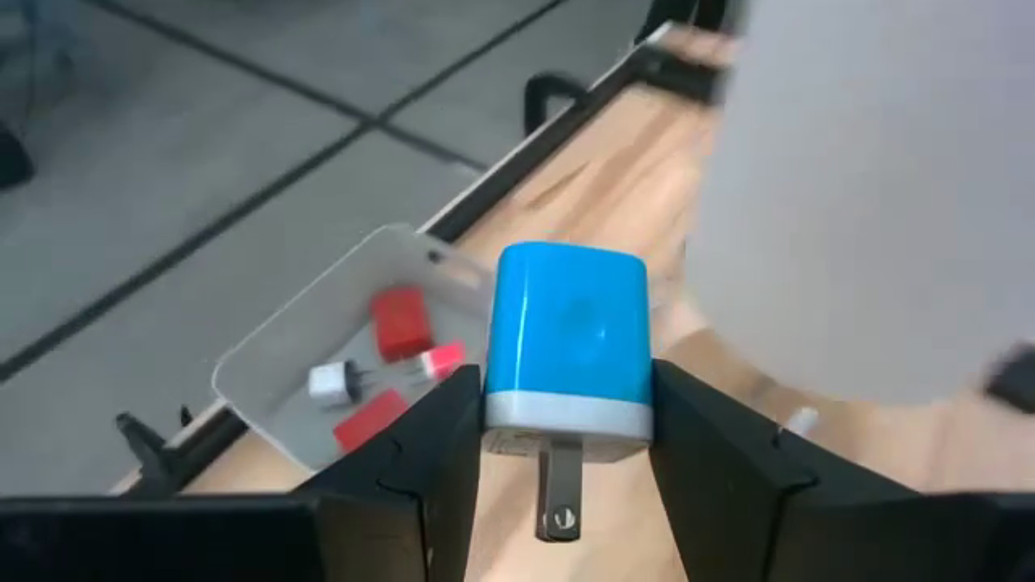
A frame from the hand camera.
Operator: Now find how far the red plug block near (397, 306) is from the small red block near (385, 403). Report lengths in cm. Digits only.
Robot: 10.3
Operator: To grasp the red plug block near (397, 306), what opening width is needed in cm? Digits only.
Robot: 4.8
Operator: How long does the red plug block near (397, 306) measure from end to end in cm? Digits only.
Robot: 6.7
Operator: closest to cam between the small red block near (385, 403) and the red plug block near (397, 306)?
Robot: small red block
